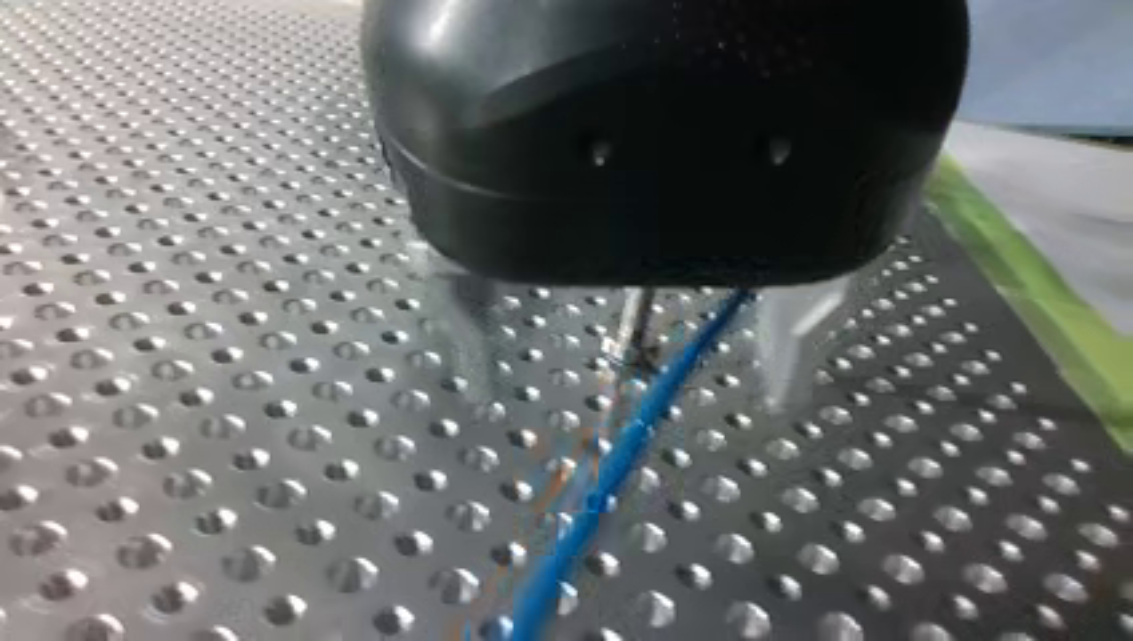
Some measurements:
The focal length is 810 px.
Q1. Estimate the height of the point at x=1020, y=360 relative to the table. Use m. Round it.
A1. 0.00m.

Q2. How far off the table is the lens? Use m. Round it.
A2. 0.13m.

